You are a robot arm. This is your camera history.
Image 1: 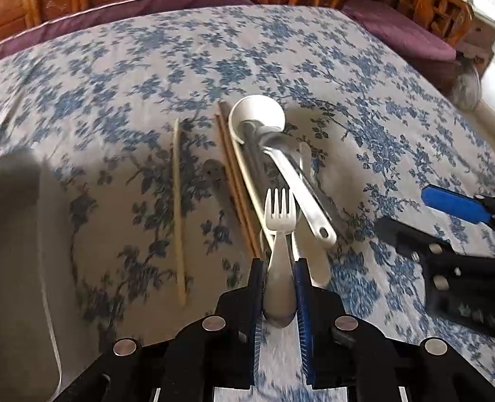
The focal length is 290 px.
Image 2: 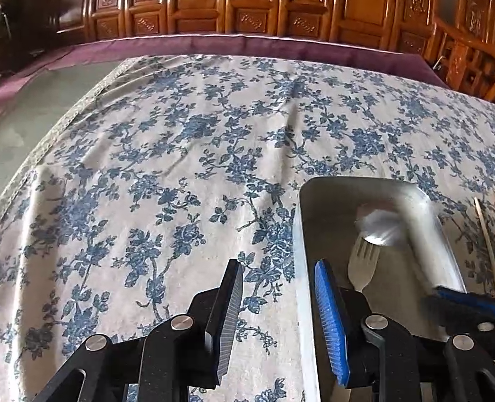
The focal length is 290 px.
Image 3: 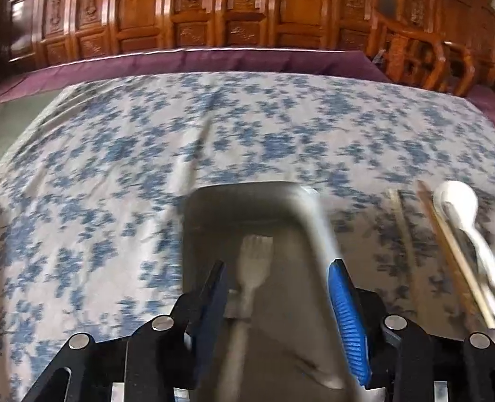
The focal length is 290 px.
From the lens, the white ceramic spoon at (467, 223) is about 28.5 cm away.
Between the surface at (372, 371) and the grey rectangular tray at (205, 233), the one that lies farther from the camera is the grey rectangular tray at (205, 233).
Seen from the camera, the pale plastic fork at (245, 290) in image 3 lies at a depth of 24.6 cm.
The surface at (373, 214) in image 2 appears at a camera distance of 24.5 cm.
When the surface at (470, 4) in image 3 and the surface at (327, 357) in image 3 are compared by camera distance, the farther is the surface at (470, 4) in image 3.
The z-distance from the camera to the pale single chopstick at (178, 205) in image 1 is 23.9 cm.
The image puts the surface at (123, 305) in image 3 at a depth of 23.3 cm.
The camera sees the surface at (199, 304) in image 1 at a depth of 19.7 cm.
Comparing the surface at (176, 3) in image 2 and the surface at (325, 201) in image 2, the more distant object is the surface at (176, 3) in image 2.
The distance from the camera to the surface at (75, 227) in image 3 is 29.2 cm.
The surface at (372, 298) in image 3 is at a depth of 9.1 cm.
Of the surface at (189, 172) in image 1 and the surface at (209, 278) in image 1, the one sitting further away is the surface at (189, 172) in image 1.
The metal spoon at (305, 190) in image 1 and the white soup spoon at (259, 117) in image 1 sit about 11.0 cm from each other.
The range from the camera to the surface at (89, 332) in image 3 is 21.2 cm.
